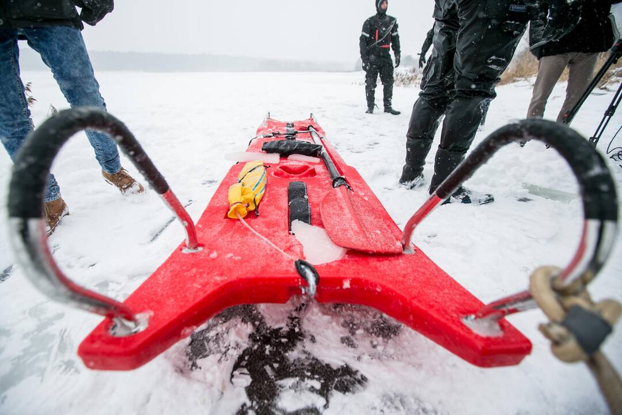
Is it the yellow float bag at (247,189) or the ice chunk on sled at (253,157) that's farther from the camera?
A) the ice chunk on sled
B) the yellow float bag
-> A
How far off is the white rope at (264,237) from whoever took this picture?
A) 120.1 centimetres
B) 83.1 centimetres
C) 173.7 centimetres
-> B
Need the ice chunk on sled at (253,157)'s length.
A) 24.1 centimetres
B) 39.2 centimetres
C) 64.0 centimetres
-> A
